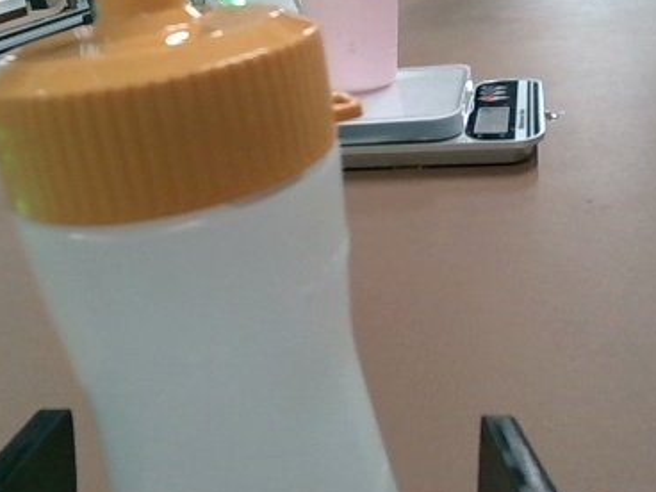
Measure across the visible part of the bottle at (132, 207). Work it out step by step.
True span ≈ 4.7 cm
Edges: (22, 241), (336, 145)
Apparent span = √((336 - 22)² + (241 - 145)²) = 328 px
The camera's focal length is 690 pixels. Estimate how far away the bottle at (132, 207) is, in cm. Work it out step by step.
Distance from the camera = focal length · true span / apparent span = 690 · 4.7 / 328 = 9.9 cm
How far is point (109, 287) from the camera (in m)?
0.093
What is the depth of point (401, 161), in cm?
46.3
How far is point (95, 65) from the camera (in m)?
0.085
